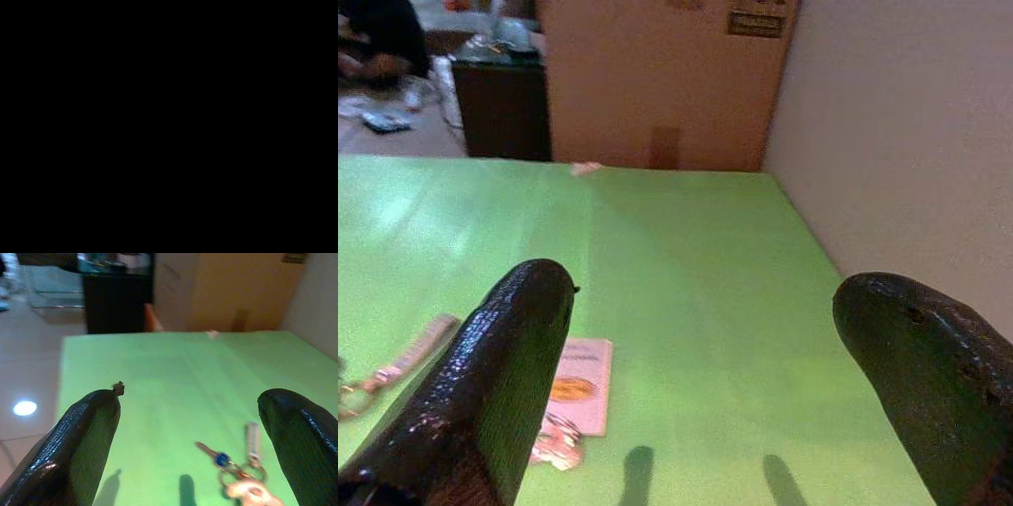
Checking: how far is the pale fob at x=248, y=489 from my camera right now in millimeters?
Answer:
242 mm
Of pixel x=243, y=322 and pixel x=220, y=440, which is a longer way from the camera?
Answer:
Pixel x=243, y=322
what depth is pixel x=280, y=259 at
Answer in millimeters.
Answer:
574 mm
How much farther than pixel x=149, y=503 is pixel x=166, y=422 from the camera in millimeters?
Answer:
90 mm
